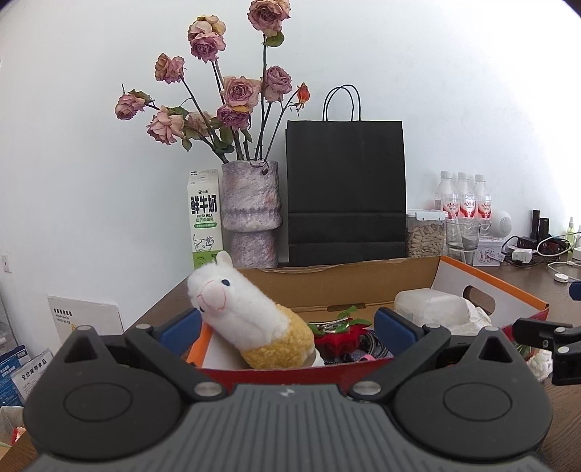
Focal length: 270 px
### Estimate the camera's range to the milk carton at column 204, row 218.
58.7cm from the camera.

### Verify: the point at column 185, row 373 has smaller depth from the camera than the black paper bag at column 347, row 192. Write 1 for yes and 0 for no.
1

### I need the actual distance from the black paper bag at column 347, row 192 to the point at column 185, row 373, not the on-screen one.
I get 52.7cm.

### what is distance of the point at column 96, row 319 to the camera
76.5cm.

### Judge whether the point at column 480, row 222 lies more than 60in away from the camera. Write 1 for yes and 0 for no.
0

